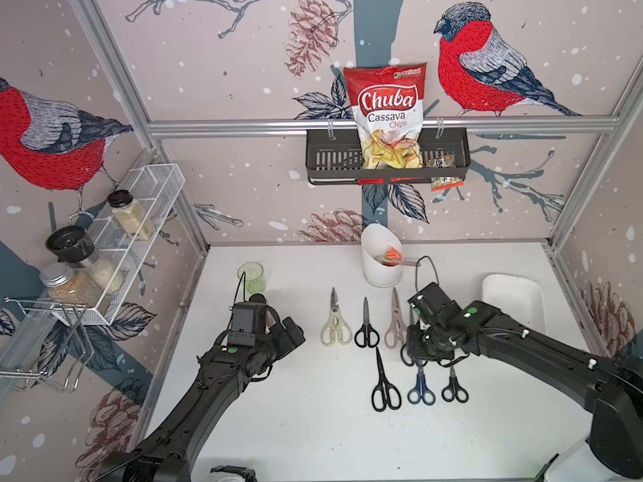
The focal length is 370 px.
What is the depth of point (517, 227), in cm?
124.5
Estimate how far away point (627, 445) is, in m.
0.433
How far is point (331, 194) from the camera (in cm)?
115.7
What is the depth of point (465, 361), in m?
0.673
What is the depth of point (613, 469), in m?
0.477
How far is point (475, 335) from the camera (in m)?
0.584
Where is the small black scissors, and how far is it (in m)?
(368, 336), 1.002 m
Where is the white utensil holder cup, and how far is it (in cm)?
(382, 253), 112.9 cm
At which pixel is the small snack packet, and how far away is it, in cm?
(438, 183), 91.1 cm
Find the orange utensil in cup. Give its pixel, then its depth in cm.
(392, 257), 109.6 cm
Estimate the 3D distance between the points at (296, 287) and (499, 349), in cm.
69.8
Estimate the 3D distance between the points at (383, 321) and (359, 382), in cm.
19.1
